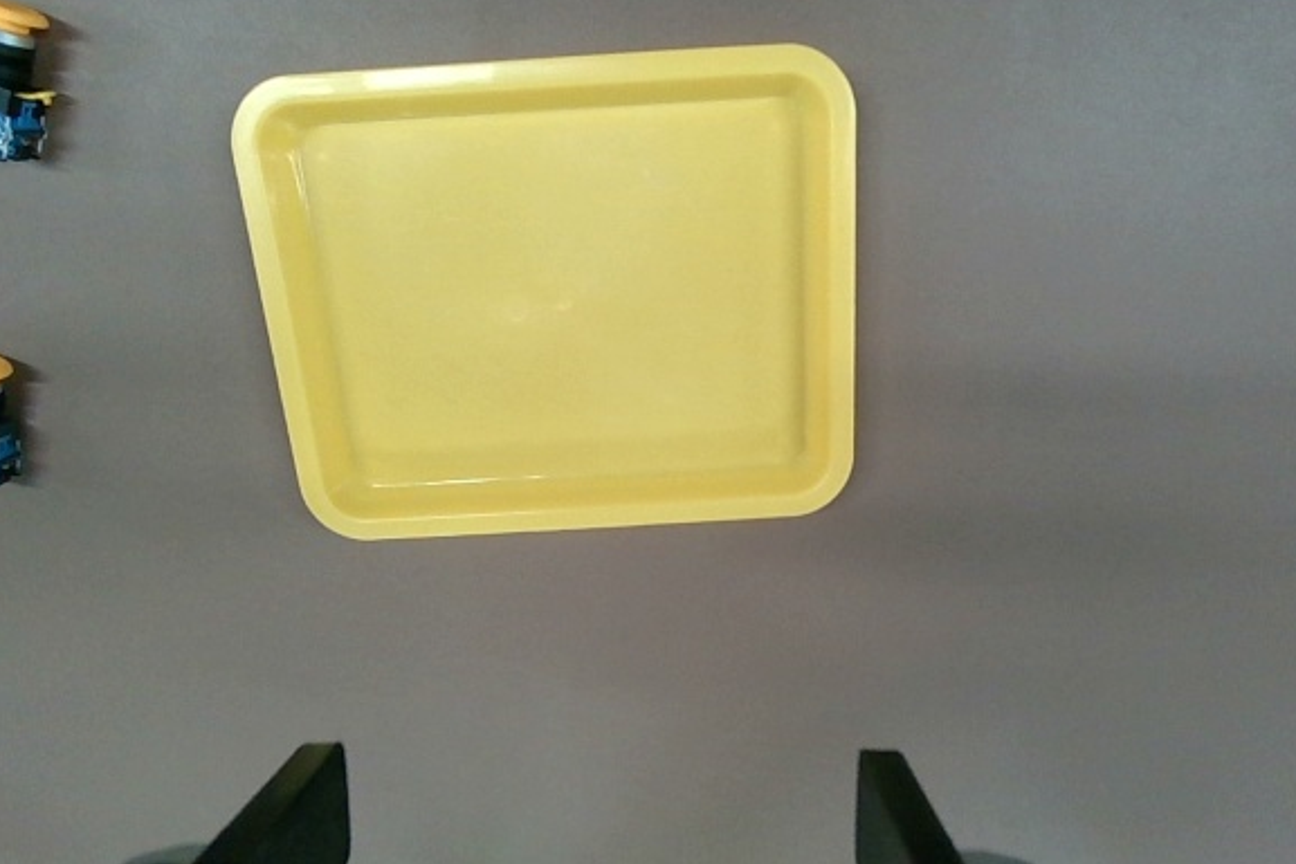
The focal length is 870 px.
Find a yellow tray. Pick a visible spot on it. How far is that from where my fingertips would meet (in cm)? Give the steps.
Where the fingertips would meet: at (613, 770), depth: about 16.4 cm
Yellow tray: at (558, 281), depth: about 51.4 cm
Ahead = object depth - fingertip depth = 51.4 - 16.4 = 35.0 cm
Right of the fingertips: about -5.6 cm
Down from the fingertips: about -16.2 cm
Straight-line distance = sqrt(ahead^2 + right^2 + down^2) = sqrt(35.0^2 + (-5.6)^2 + (-16.2)^2) = 39.0 cm
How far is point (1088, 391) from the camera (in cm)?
53.4
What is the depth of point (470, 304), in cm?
51.8
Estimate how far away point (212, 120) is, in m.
0.485
